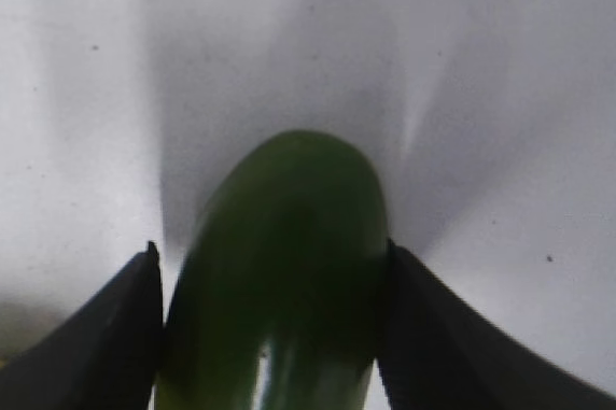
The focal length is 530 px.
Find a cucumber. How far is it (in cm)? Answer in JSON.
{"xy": [265, 369], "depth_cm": 10.1}
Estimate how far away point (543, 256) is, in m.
0.125
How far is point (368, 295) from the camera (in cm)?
10.9
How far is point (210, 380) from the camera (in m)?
0.104
